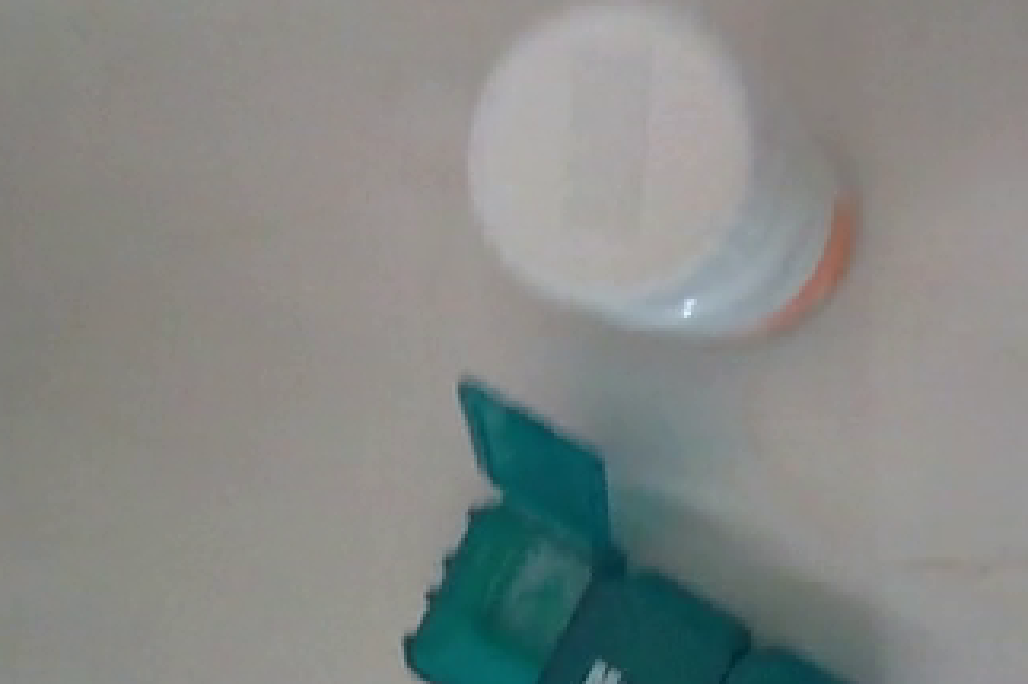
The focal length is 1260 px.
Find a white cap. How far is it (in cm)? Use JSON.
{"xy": [612, 157], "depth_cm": 16.3}
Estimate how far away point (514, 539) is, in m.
0.232
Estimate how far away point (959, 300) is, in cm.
23.1
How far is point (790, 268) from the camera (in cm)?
19.8
